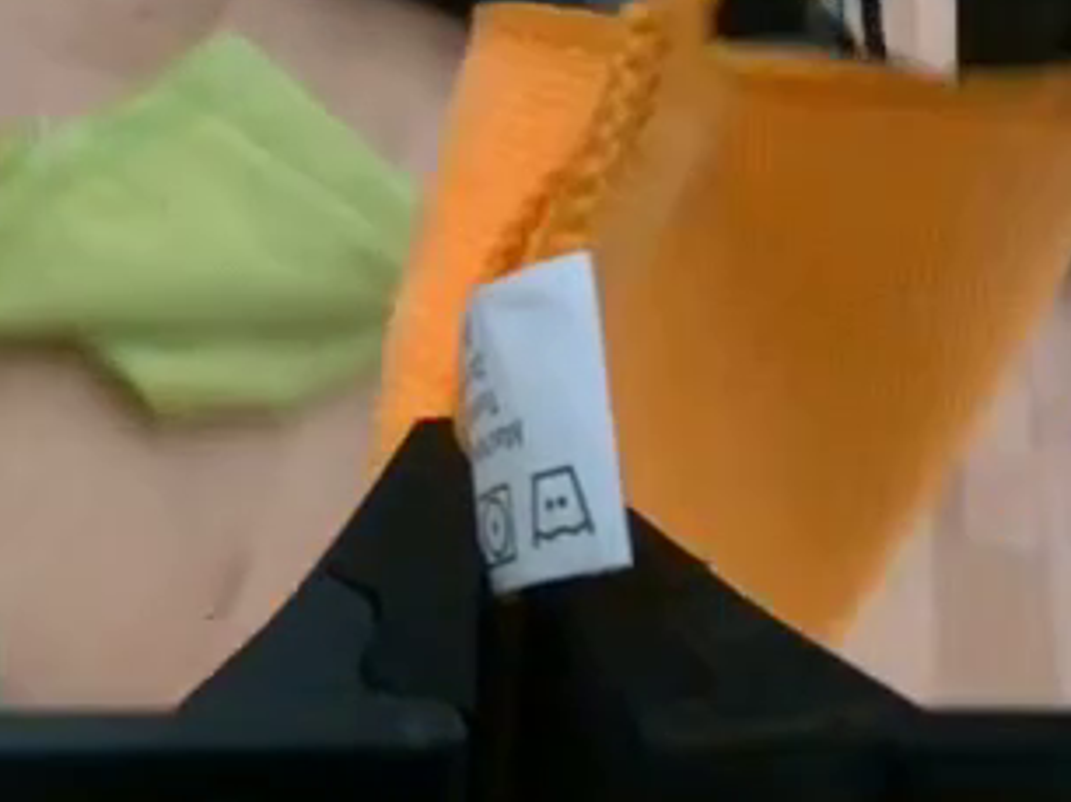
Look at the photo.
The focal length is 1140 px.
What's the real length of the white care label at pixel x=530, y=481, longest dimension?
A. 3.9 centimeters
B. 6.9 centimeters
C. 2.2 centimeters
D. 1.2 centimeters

C

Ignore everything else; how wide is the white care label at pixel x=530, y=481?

1.0 centimeters

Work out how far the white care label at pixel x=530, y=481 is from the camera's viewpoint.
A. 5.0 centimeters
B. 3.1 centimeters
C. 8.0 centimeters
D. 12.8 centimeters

C

